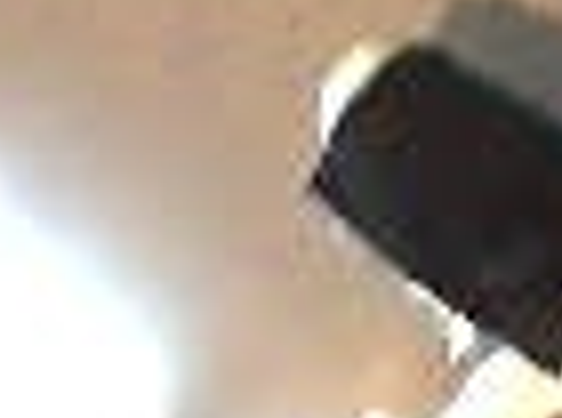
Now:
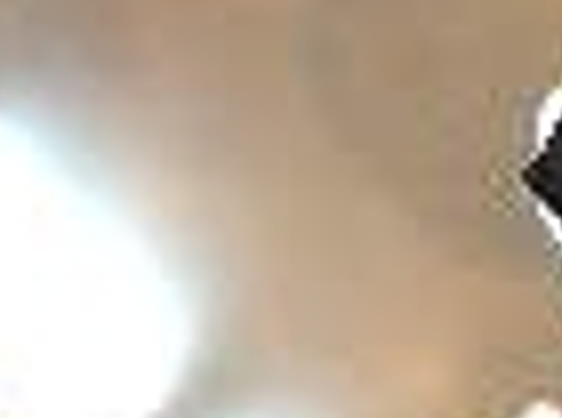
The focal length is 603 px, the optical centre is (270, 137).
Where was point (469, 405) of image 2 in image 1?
out of view
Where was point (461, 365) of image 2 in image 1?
out of view
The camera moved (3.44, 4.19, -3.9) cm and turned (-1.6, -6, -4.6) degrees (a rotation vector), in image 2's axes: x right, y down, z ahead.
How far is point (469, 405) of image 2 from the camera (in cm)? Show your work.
Same point in image 1: out of view, so can't triangulate
Depth ≈ 12.1 cm
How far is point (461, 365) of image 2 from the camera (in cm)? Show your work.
Same point in image 1: out of view, so can't triangulate
Depth ≈ 11.7 cm
